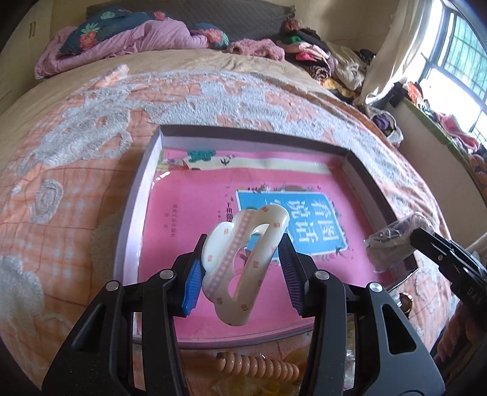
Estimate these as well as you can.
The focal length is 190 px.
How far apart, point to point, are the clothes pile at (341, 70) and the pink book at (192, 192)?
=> 1695mm.
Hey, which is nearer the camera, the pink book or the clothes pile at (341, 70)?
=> The pink book.
